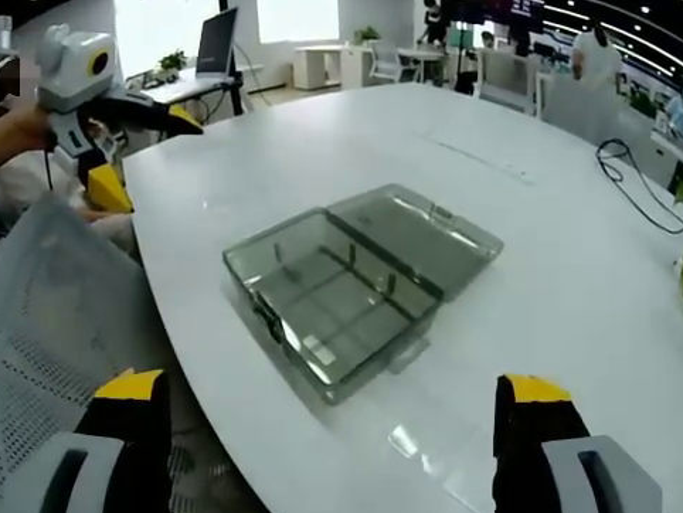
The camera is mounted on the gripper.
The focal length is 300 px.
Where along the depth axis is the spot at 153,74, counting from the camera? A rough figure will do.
226 cm.
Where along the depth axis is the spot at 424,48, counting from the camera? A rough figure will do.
334 cm.
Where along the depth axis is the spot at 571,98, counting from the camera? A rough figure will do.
73 cm.
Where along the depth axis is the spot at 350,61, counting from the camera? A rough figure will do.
329 cm.
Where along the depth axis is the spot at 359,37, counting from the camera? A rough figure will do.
338 cm.
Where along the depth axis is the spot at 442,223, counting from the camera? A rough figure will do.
32 cm.
